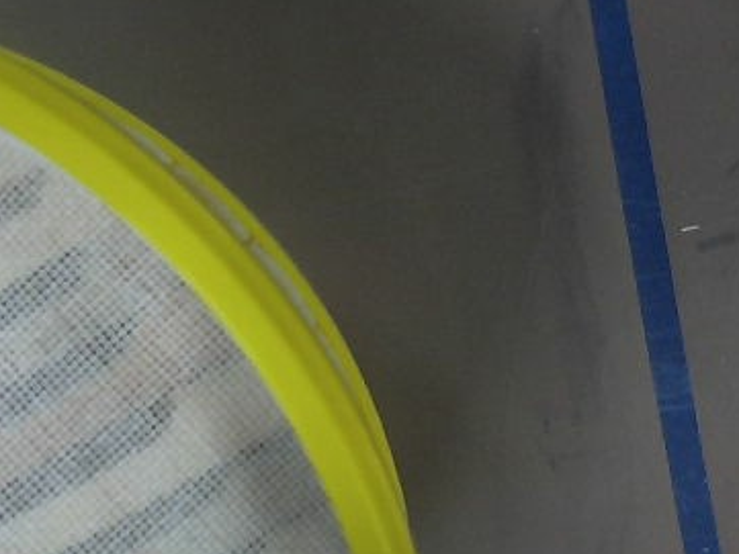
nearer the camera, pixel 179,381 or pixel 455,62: Pixel 179,381
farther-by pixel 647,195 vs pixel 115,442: 10 cm
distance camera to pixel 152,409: 16 cm
